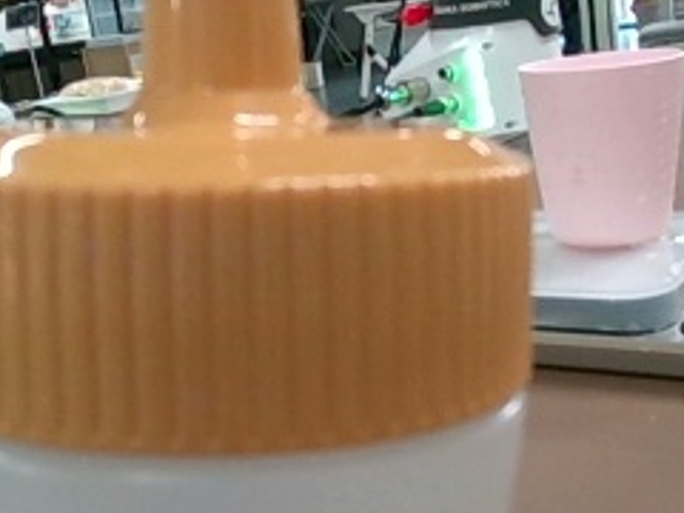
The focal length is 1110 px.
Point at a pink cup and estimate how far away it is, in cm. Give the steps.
Location: (602, 109)
Opposite edges: (533, 154), (675, 145)
Apparent span = √((675 - 533)² + (154 - 145)²) = 142 px
Actual span ≈ 6.3 cm
Distance = focal length · actual span / apparent span = 1110 · 6.3 / 142 = 49.2 cm
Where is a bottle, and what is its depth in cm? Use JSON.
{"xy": [220, 332], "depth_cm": 7.2}
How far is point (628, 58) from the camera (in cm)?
51.7
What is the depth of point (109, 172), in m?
0.07
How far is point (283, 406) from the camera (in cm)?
7.4
